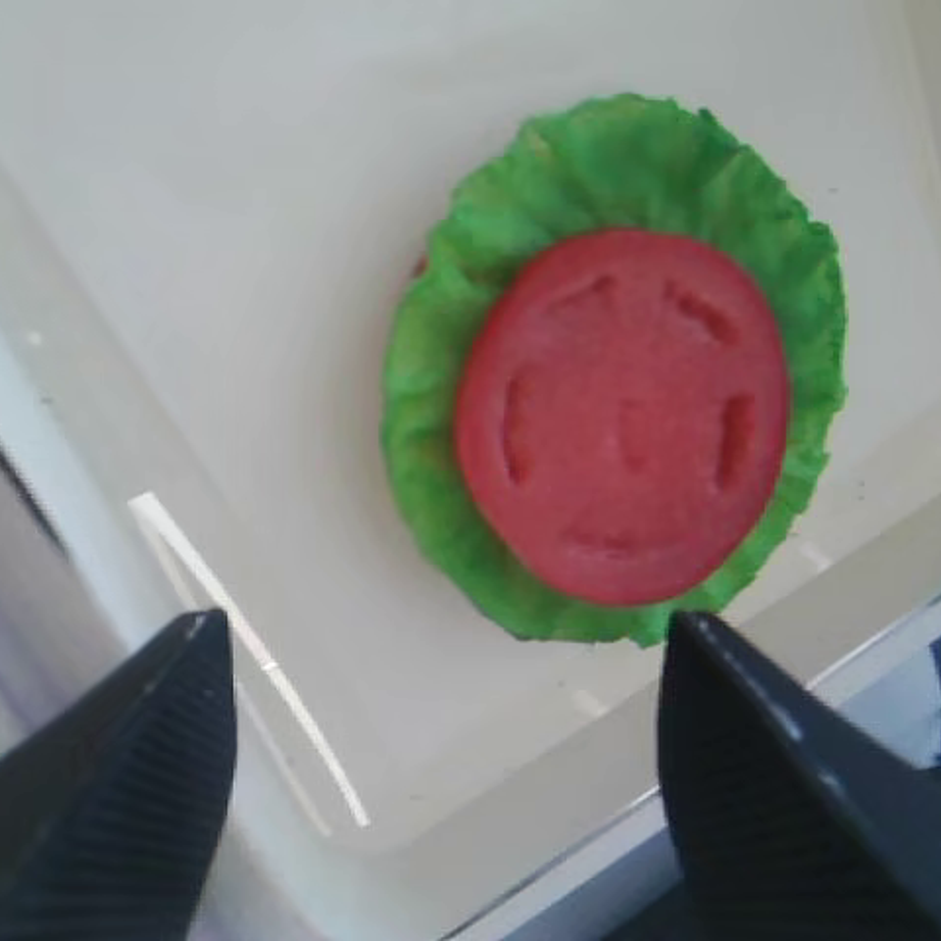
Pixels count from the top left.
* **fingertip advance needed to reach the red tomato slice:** 8.5 cm
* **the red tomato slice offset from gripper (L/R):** right: 3.8 cm
